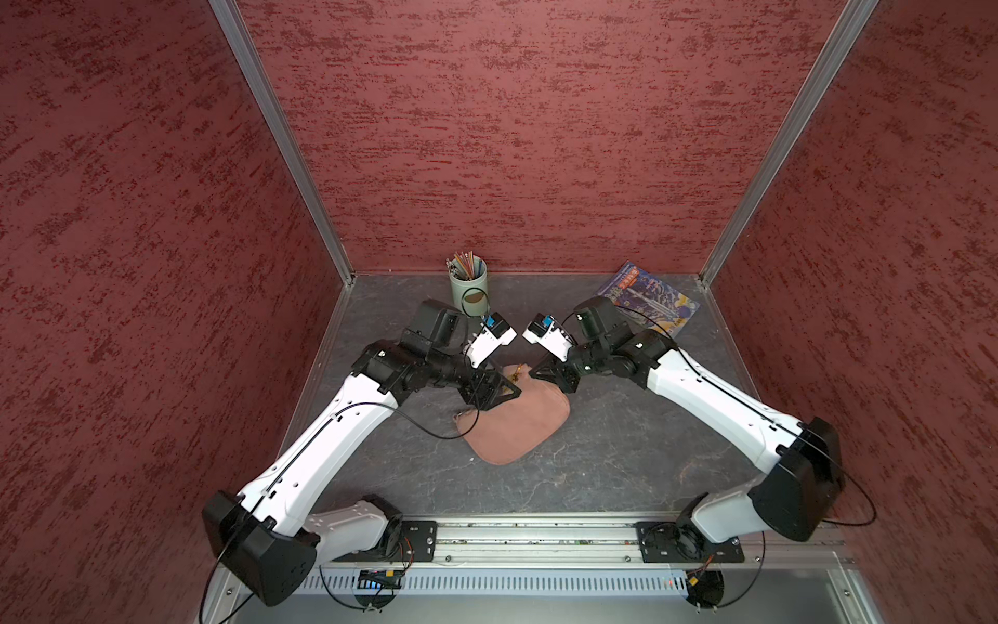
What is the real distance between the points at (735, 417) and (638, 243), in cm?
79.1
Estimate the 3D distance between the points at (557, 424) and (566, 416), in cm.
2.8
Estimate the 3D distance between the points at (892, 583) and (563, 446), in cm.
61.3
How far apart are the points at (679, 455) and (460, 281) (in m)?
0.69
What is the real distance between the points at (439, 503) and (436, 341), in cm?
44.5
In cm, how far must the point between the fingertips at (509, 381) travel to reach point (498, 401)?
6.8
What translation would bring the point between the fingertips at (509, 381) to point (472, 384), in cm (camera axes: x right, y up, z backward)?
-6.1, 1.3, 8.4
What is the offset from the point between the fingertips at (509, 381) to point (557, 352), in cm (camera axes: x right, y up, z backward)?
8.7, 5.7, 1.5
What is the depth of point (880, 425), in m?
0.69
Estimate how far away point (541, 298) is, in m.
1.18
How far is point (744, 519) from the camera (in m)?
0.55
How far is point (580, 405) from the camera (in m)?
0.95
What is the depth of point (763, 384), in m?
1.01
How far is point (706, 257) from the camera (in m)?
1.22
